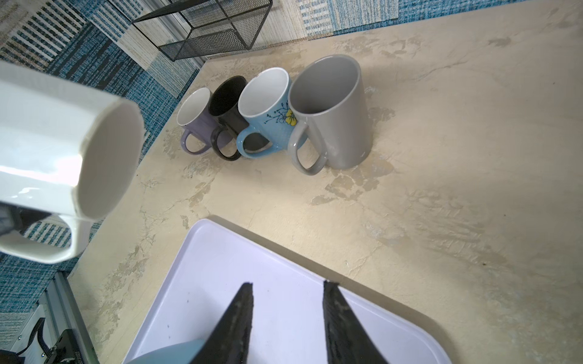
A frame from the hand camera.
Input: State whether the blue flowered mug @ column 272, row 114 lies to the right or left of the white mug @ column 71, row 130 as seen in the image.
1) right
2) left
Output: 1
Input: For a robot that picked up the black mug @ column 233, row 89, which way would it carry it to reach the white mug @ column 71, row 130, left or right in the frame?
1) right
2) left
Output: 2
Input: Which 3D move takes the grey mug @ column 326, row 91 to the handle @ column 187, row 133, stated as camera left/right, up/down and forward/back distances?
1) 24.3 centimeters left, 2.3 centimeters down, 13.0 centimeters forward
2) 24.3 centimeters left, 2.3 centimeters up, 13.0 centimeters forward
3) 24.3 centimeters right, 2.3 centimeters up, 13.0 centimeters forward
4) 24.3 centimeters right, 2.3 centimeters down, 13.0 centimeters forward
Output: 1
Input: Which way, closer to the camera or farther from it, must the blue flowered mug @ column 272, row 114 be carried to arrive at the white mug @ column 71, row 130?
1) farther
2) closer
Output: 2
Input: Is the grey mug @ column 326, row 91 too broad to fit between fingers with a 3.5 centimeters opening?
1) Yes
2) No
Output: 1
Input: Pick farther or closer: relative to the camera, which way must the white mug @ column 71, row 130 move to reach the black mug @ column 233, row 89?
1) farther
2) closer
Output: 1
